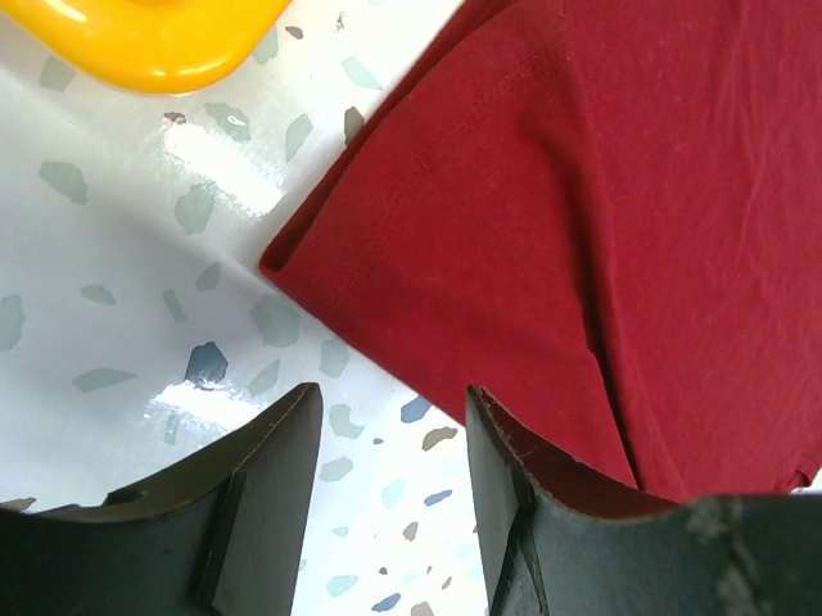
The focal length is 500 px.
Prompt: After a 20 centimetres push forward along its pointing axis, is the end effector still shy of the red cloth at (x=569, y=223)?
A: No B: Yes
Response: A: No

Prompt: Would you need to slide right to line up with the red cloth at (x=569, y=223)?
A: Yes B: No
Response: A: Yes

